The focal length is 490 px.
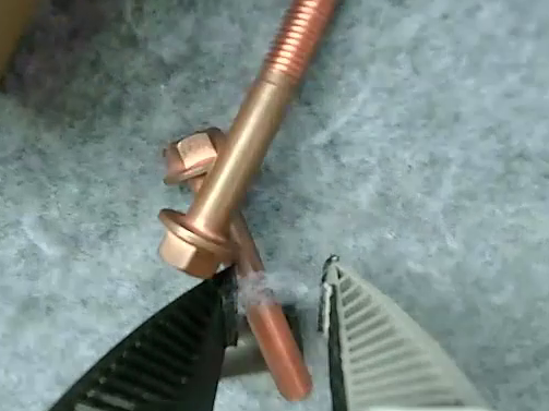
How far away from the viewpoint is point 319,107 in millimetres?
125

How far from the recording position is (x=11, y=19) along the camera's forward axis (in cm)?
10.5

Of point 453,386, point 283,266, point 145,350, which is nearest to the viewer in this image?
point 453,386

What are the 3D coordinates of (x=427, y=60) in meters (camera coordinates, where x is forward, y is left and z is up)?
(0.120, -0.037, 0.035)

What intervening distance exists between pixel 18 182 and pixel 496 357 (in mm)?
153

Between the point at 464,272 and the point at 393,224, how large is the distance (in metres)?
0.027

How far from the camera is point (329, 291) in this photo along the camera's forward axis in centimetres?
10.8

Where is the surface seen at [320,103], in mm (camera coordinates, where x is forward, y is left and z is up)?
(125, -12, 26)

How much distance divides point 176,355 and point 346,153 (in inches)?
2.62

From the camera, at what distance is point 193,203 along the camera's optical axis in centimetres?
11.0

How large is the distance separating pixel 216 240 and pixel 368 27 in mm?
61

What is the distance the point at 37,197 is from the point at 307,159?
7.6 centimetres

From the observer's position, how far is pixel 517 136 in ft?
0.419

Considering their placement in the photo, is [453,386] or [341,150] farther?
[341,150]

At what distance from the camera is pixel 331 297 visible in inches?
4.21

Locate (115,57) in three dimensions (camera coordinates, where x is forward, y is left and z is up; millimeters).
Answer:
(121, 39, 36)

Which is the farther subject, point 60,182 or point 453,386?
point 60,182

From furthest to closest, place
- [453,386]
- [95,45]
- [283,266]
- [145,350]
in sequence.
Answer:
[283,266], [95,45], [145,350], [453,386]

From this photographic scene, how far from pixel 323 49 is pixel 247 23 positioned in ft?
0.063

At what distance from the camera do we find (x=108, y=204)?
137 mm

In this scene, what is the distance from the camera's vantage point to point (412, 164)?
5.16 inches

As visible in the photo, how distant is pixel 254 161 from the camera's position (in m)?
0.109

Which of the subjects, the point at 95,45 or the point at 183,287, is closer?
the point at 95,45
